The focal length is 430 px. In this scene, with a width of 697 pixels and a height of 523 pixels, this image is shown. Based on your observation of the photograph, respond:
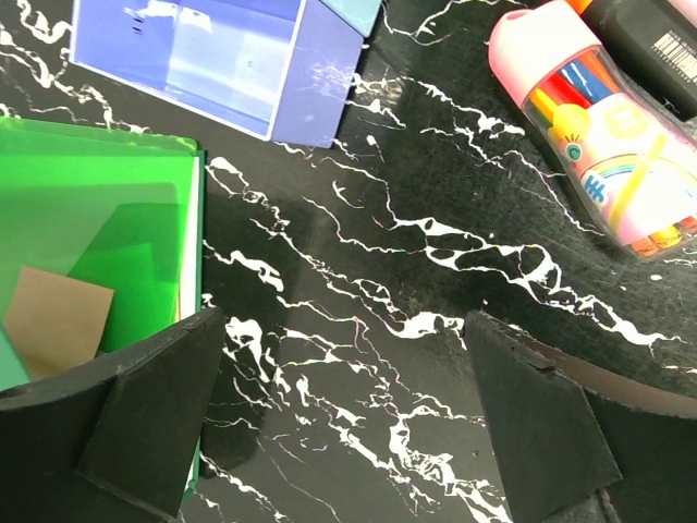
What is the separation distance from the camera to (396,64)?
260 millimetres

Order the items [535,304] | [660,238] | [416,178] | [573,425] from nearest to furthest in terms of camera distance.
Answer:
[573,425]
[660,238]
[535,304]
[416,178]

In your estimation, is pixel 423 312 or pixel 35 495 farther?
pixel 423 312

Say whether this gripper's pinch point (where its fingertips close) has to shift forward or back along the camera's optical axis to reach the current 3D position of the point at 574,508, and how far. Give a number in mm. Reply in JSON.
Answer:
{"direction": "back", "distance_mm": 69}

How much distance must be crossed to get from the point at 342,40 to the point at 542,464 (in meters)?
0.23

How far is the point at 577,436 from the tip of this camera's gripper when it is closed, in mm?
84

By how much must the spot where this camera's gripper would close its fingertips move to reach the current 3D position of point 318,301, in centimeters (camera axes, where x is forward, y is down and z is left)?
(15.1, 0.6, 2.0)

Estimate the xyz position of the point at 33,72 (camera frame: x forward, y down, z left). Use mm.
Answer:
(413, -190, 312)

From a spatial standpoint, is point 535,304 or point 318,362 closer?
point 535,304

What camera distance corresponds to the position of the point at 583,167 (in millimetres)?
192

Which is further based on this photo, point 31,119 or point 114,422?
point 31,119

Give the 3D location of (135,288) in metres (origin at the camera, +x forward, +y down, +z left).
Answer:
(0.366, 0.020, 0.186)

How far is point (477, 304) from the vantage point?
0.831 ft

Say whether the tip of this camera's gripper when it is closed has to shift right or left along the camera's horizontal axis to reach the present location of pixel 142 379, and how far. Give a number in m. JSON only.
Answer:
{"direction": "left", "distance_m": 0.044}

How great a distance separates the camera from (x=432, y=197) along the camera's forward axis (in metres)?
0.26

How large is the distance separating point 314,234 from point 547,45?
0.17 meters

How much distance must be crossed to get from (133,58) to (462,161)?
246 millimetres

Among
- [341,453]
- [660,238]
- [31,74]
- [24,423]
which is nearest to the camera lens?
[24,423]

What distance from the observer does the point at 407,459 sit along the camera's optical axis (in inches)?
11.12

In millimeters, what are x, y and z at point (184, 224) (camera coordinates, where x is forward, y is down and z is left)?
(342, -33, 133)

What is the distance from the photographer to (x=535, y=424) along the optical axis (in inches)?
3.80

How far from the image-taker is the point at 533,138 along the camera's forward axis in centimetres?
23.2

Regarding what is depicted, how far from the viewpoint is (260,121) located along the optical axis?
296 mm

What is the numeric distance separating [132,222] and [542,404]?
1.194 feet

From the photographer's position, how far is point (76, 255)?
0.40 metres

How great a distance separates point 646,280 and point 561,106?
10.0cm

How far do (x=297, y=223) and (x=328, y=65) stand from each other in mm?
107
